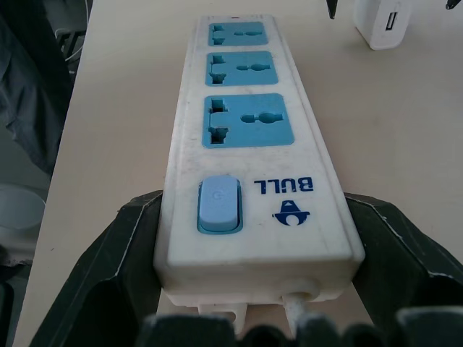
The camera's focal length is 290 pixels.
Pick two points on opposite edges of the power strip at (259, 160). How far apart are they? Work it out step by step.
Physical span ≈ 5.6 cm
Edges: (163, 196), (321, 138)
Apparent span = √((321 - 163)² + (196 - 138)²) = 168 px
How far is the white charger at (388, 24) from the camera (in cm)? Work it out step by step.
Physical span ≈ 3.6 cm
Edges: (355, 24), (407, 24)
Apparent span = 407 - 355 = 52 px
Distance from the camera = focal length × physical span / apparent span = 290 × 3.6 / 52 = 20.1 cm
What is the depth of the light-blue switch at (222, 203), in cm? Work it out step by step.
Physical span ≈ 1.0 cm
Edges: (200, 203), (238, 203)
Apparent span = 238 - 200 = 38 px
Distance from the camera = focal length × physical span / apparent span = 290 × 1.0 / 38 = 7.6 cm
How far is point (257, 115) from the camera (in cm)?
10.8
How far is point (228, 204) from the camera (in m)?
0.08
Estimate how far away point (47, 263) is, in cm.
11.4
